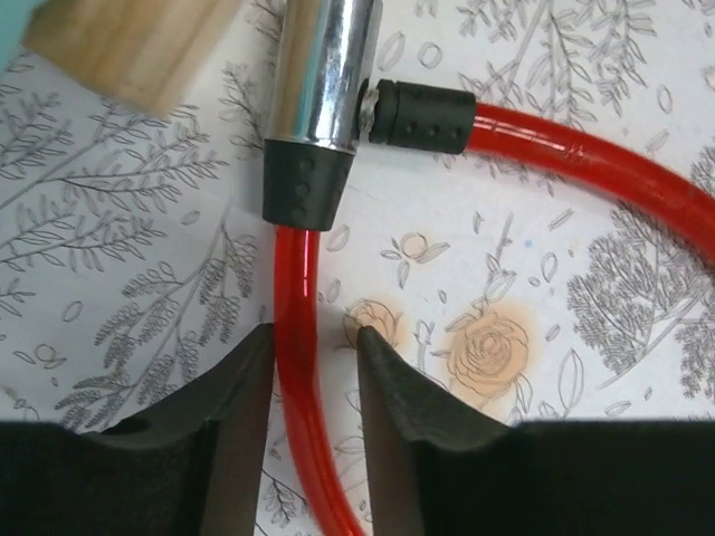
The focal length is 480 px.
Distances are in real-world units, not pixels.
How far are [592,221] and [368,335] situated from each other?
0.080 meters

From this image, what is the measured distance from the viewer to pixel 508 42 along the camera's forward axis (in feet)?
0.460

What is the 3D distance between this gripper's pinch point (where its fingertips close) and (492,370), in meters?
0.059

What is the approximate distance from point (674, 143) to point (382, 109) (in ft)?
0.312

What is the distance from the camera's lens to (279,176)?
11.9 centimetres

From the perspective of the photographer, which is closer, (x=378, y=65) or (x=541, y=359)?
(x=378, y=65)

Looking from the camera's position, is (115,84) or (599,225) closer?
(115,84)

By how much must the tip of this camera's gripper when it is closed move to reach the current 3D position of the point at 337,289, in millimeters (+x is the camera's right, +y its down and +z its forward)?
(7, -14, -1)

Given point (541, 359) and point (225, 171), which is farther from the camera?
point (541, 359)

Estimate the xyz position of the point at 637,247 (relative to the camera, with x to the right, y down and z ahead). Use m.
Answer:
(0.088, -0.006, 0.157)

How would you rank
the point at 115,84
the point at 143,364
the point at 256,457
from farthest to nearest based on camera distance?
the point at 143,364, the point at 115,84, the point at 256,457

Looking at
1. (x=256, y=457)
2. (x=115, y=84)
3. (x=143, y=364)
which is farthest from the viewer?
(x=143, y=364)

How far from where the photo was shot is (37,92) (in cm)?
12.7

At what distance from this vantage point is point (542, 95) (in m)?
0.144

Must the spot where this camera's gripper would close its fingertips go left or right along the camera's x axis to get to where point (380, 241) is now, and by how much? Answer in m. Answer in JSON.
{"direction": "right", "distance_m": 0.019}

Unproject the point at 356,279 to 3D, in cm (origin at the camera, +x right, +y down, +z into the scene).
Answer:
(-0.1, 0.4, 14.8)

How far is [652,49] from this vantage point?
0.146 meters

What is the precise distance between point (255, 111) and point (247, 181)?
0.78 inches

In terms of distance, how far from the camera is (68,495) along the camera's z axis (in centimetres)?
3.1

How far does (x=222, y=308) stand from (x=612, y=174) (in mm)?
120

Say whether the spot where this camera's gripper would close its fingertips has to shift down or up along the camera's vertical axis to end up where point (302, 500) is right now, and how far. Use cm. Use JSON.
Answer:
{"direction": "down", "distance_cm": 5.8}

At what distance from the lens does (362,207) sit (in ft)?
0.472

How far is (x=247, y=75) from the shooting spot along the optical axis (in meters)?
0.133

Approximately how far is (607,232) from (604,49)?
54 mm

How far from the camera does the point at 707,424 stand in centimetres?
3.7

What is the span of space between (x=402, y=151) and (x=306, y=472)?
10.2cm

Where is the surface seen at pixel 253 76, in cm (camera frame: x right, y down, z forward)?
(-3.0, -5.4, 13.3)
